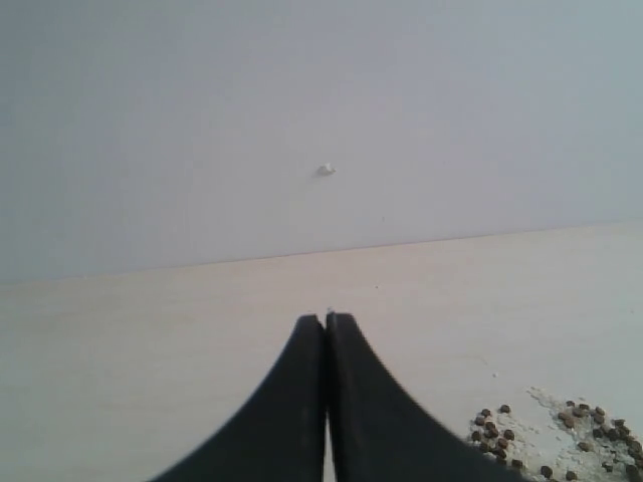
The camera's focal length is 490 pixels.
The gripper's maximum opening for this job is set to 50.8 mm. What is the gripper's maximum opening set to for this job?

The maximum opening is set to 50.8 mm.

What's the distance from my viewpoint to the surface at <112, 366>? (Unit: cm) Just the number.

48.7

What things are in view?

There is a pale tabletop, a plain grey wall with a small pale spot, a dark gripper, and a scatter of small brown, bean-like pieces.

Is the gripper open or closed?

The gripper looks closed, with its two dark fingers meeting along a thin line.

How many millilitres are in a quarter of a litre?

250 millilitres

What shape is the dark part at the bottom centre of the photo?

A triangle pointing upwards

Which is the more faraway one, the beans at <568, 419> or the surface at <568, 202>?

surface at <568, 202>

